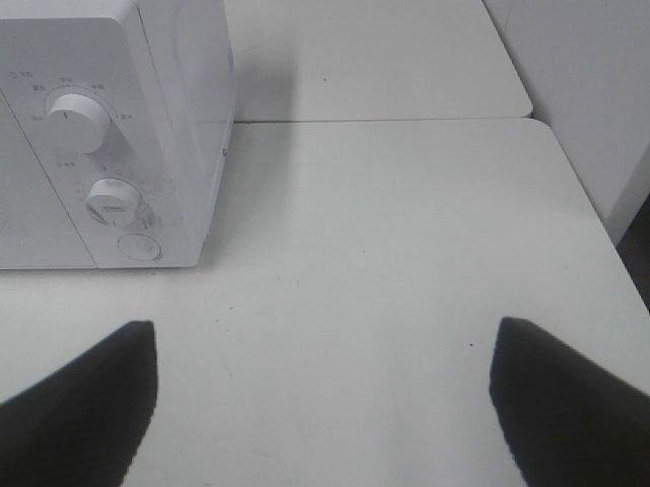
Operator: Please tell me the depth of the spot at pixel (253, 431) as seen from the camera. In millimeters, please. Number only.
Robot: 379
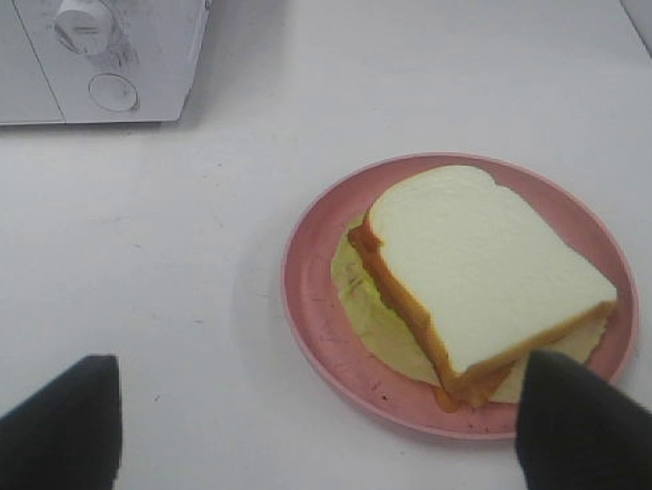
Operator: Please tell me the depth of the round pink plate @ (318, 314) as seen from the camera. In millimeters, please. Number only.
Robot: 415
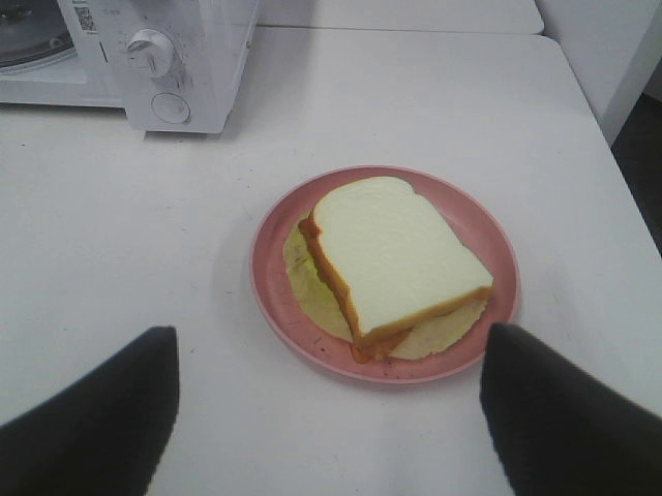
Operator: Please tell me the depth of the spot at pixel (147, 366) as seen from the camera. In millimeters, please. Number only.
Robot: 99
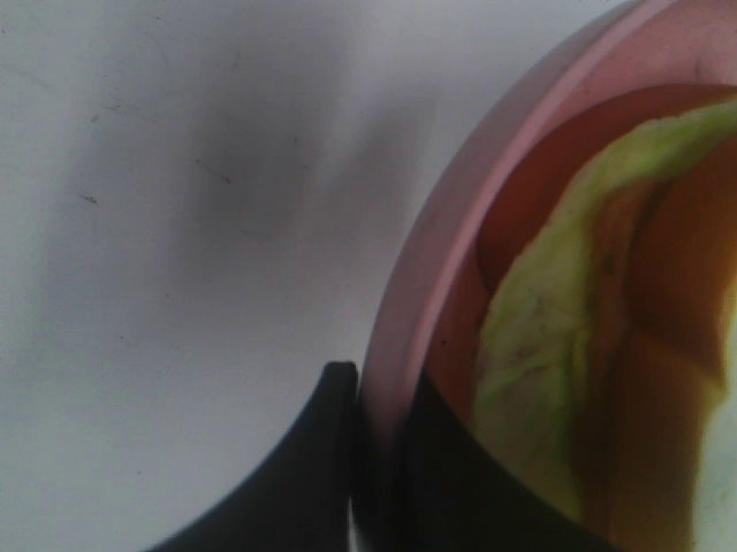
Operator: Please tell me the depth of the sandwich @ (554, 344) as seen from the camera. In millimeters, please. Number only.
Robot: 117
